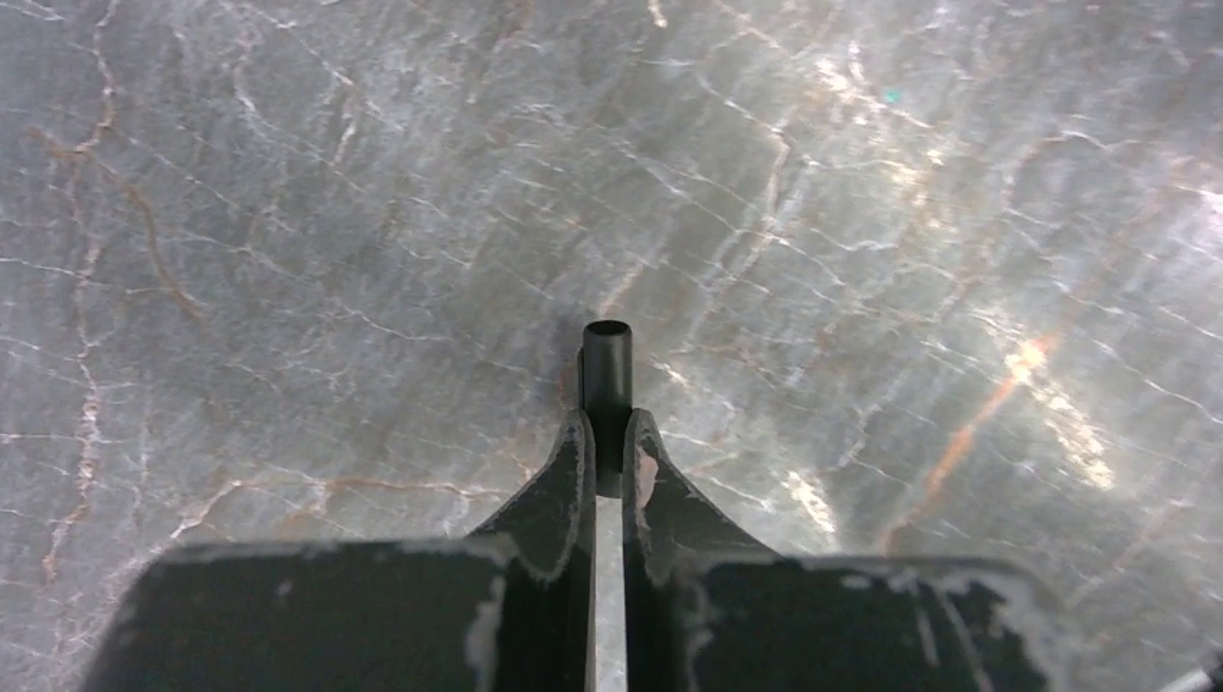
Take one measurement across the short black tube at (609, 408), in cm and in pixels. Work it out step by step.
True size ≈ 1.0 cm
Opposite edges: (583, 408), (630, 408)
Size in the image = 630 - 583 = 47 px
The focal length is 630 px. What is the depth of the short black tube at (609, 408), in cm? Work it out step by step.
Depth = focal length * true size / size in the image = 630 * 1.0 / 47 = 13.4 cm
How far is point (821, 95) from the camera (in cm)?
13.5
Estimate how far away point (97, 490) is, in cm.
15.2
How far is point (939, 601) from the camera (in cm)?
3.3
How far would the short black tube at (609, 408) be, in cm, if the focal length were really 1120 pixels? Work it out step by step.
Depth = focal length * true size / size in the image = 1120 * 1.0 / 47 = 23.8 cm
